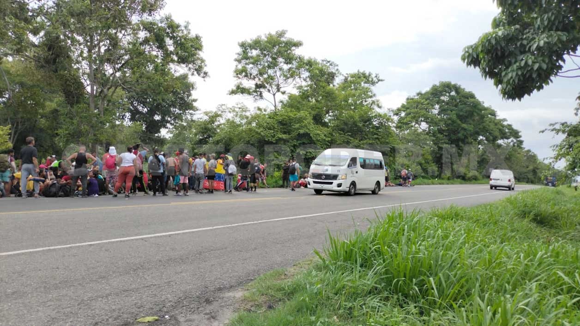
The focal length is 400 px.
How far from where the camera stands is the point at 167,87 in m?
22.2

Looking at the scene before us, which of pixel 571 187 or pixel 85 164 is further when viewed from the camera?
pixel 85 164

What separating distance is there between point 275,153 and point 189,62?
11959mm

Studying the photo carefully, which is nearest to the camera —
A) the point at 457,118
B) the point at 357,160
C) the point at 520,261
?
the point at 520,261

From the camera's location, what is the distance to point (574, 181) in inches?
437

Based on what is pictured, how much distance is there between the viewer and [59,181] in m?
14.3

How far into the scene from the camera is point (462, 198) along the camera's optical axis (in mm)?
20219

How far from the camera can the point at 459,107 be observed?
58906 mm

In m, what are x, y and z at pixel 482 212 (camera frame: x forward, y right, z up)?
(10.06, 4.88, -1.24)

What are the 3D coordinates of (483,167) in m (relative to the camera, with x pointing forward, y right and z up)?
(64.94, 31.64, -0.79)

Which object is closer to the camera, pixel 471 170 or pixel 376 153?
pixel 376 153

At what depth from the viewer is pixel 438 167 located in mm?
59000

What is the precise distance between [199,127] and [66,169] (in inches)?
1012

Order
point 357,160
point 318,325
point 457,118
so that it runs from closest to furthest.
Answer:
point 318,325 → point 357,160 → point 457,118

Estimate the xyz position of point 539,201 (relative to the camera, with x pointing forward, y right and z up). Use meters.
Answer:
(12.97, 8.13, -1.24)

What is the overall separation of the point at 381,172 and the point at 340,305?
1833 cm

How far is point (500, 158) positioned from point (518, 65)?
6782 cm

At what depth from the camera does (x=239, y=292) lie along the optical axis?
170 inches

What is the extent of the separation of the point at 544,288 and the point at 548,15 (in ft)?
14.6

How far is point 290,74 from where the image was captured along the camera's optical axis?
3938cm

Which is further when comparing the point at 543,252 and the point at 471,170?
the point at 471,170

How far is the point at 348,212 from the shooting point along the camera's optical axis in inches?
464

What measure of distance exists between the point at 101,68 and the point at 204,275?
1930 centimetres
